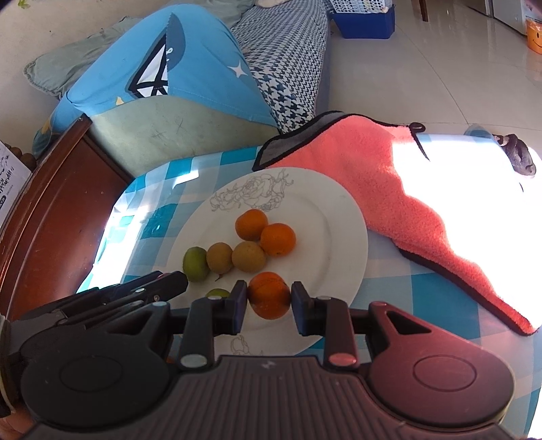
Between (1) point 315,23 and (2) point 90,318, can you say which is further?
(1) point 315,23

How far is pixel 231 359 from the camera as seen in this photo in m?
0.057

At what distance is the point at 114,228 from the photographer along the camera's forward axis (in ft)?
1.303

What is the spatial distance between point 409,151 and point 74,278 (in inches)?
19.85

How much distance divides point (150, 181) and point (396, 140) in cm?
38.7

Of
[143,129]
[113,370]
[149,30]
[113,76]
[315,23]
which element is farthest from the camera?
[315,23]

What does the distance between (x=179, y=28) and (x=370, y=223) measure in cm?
29.4

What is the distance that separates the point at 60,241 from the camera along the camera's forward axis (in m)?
0.311

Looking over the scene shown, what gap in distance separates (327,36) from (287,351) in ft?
4.437

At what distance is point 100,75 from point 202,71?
17.2 cm

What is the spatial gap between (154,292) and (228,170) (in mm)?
221

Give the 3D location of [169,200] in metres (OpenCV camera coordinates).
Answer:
(-0.147, -0.040, 0.357)

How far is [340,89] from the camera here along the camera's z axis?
93.0cm

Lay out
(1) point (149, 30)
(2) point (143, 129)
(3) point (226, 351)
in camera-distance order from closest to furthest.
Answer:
1. (3) point (226, 351)
2. (1) point (149, 30)
3. (2) point (143, 129)

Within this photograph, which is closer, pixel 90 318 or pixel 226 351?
pixel 90 318

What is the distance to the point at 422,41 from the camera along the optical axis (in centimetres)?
96.6

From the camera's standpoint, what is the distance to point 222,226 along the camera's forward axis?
271mm

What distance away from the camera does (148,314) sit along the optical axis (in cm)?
7.9

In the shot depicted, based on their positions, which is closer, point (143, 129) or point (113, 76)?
point (113, 76)

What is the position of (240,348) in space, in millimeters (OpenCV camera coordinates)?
(-21, 94, 179)

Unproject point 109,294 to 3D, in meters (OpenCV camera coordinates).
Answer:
(-0.137, 0.058, 0.183)

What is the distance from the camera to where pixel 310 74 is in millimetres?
595

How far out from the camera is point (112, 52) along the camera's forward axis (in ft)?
0.776
